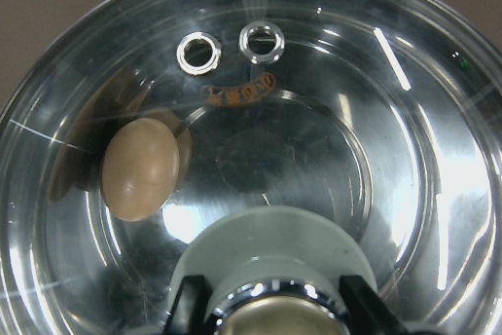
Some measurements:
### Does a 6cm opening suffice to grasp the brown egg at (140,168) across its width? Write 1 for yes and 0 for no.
1

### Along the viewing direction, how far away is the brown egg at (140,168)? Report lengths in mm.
about 239mm

